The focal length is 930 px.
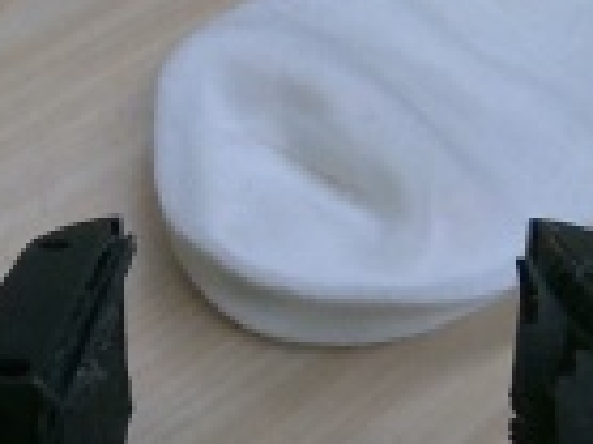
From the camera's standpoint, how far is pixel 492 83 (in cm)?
20.7

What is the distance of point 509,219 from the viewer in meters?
0.184

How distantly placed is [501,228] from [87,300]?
0.380 feet

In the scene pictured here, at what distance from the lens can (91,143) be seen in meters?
0.185

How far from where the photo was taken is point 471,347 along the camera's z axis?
179mm

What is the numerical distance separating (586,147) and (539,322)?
0.118 m

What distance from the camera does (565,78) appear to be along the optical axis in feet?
0.705

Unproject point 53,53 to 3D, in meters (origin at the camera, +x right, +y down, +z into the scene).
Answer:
(-0.052, -0.036, 0.195)

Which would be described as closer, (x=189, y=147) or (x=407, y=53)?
(x=189, y=147)

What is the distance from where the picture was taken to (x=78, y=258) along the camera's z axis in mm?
87

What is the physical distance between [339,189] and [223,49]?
0.037 meters

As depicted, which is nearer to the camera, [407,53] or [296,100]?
[296,100]

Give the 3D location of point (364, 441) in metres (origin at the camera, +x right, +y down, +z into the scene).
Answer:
(0.012, 0.039, 0.163)

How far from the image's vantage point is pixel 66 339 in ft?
0.250

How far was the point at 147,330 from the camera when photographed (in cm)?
16.5

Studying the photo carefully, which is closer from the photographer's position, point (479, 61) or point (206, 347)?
point (206, 347)

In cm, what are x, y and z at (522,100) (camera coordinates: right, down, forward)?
(4.9, -2.7, 20.7)

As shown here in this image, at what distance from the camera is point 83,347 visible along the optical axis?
0.078m

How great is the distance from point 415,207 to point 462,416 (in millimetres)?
40

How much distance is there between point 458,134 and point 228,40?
51 millimetres

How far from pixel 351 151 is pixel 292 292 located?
0.033 meters
